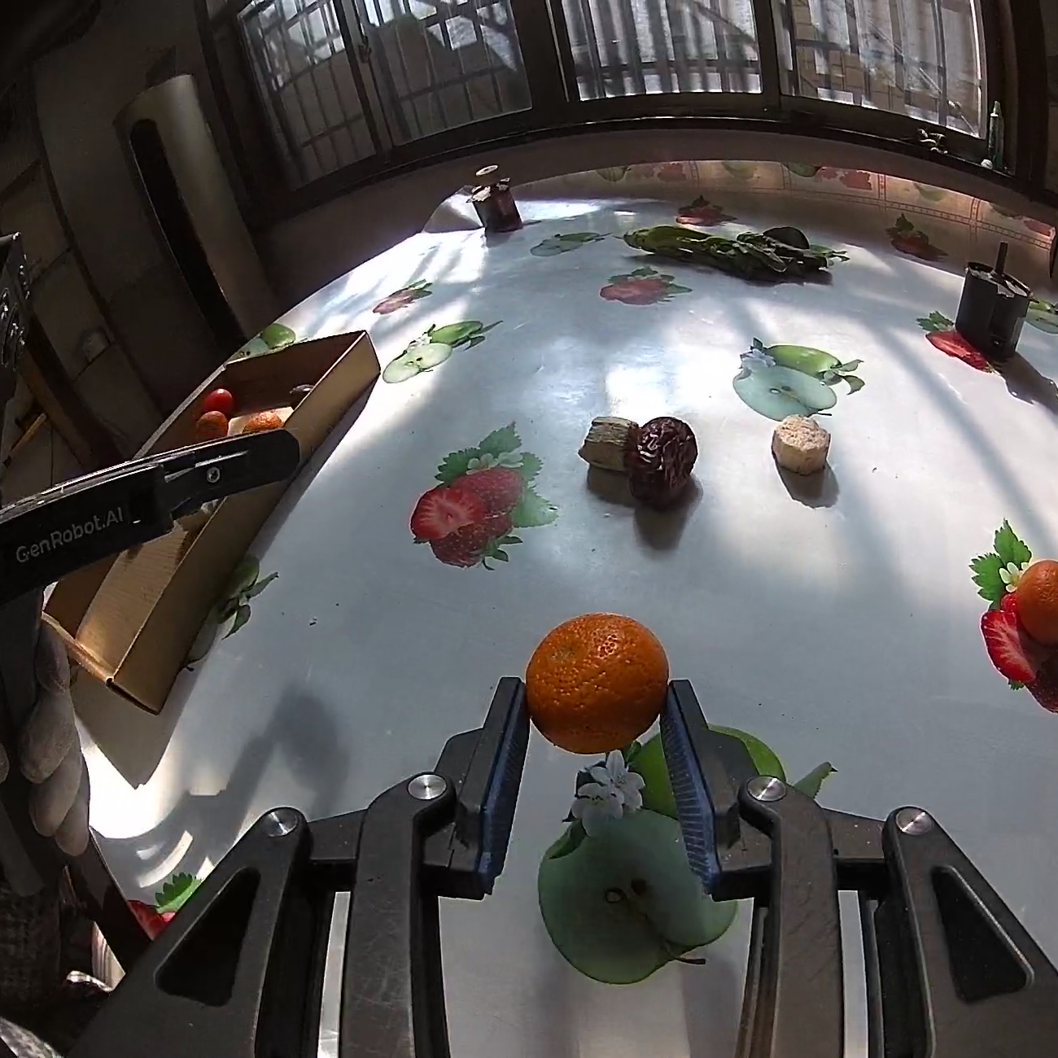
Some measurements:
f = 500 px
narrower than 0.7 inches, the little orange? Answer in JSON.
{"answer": false}

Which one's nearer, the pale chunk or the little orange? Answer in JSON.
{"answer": "little orange"}

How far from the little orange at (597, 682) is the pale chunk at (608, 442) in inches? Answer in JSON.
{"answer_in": 5.4}

